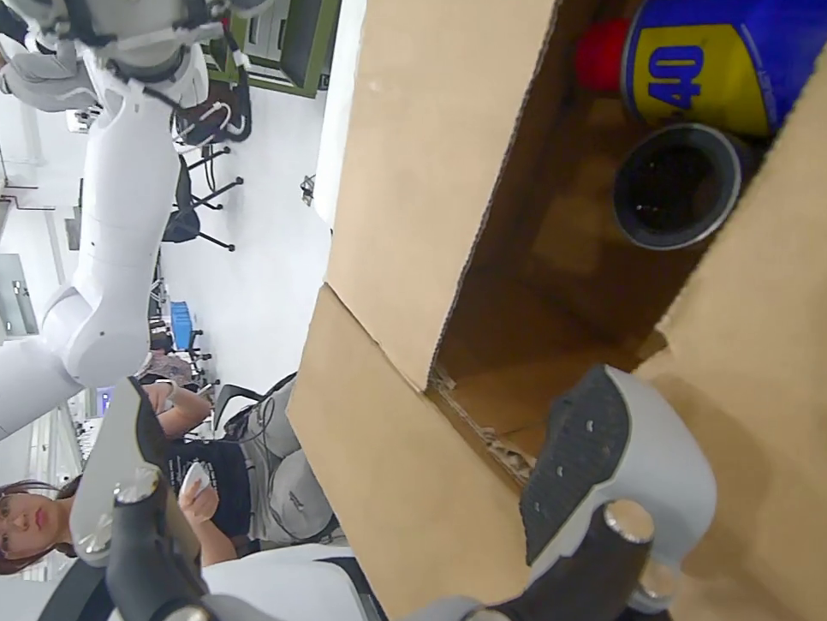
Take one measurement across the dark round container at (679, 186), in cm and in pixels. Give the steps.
Actual size ≈ 5.1 cm
Edge pixels: (644, 248), (707, 126)
Size in the image = √((707 - 644)² + (248 - 126)²) = 137 px
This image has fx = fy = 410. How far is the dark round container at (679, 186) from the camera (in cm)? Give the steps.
Depth = focal length × actual size / size in the image = 410 × 5.1 / 137 = 15.3 cm
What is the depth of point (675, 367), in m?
0.093
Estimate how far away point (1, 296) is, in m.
4.840
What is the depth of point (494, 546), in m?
0.155
